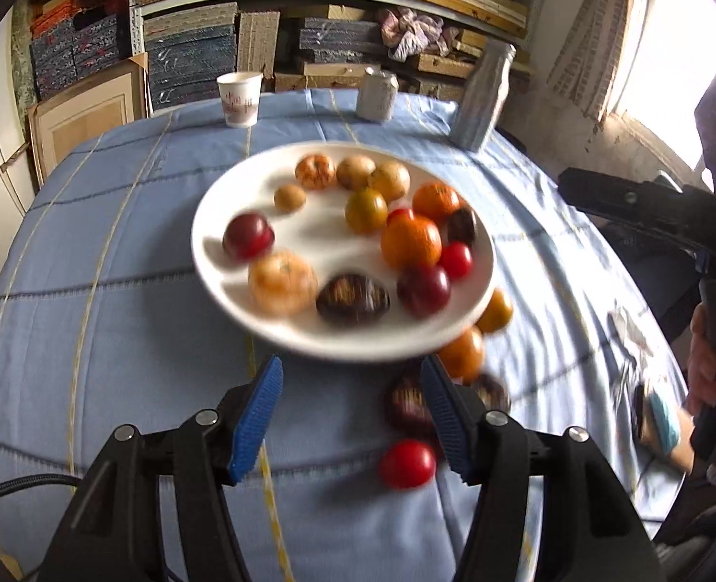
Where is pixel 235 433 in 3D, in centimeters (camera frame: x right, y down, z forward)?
(-3.4, 4.0, 7.0)

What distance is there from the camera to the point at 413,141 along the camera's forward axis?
422 mm

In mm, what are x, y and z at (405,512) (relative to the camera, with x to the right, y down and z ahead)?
(30, 136, 142)

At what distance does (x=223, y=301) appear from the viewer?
0.540 feet

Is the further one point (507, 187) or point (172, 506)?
point (507, 187)

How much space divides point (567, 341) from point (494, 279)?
0.119 meters

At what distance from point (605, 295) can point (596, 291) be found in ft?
0.064

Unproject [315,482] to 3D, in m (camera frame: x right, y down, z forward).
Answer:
(-0.025, 0.114, 0.148)

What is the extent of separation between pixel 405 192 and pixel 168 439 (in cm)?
27.0

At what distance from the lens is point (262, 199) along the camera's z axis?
26.4 centimetres

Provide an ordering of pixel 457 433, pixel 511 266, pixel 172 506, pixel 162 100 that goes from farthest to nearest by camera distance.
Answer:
pixel 162 100
pixel 511 266
pixel 172 506
pixel 457 433

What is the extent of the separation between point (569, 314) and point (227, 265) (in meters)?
0.328

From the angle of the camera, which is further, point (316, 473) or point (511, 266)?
point (511, 266)

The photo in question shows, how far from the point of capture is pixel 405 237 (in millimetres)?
213

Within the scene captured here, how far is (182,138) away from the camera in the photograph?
13.95 inches

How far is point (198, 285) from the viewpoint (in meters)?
0.213

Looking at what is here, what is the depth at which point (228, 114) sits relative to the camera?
0.367 m

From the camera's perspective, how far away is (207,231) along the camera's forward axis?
0.681ft

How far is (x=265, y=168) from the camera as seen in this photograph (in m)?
0.274

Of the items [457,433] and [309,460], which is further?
[309,460]

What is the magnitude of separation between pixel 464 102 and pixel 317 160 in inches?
11.89

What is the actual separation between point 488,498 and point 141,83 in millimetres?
1359

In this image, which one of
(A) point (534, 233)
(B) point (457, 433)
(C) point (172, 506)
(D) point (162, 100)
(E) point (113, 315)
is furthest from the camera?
(D) point (162, 100)
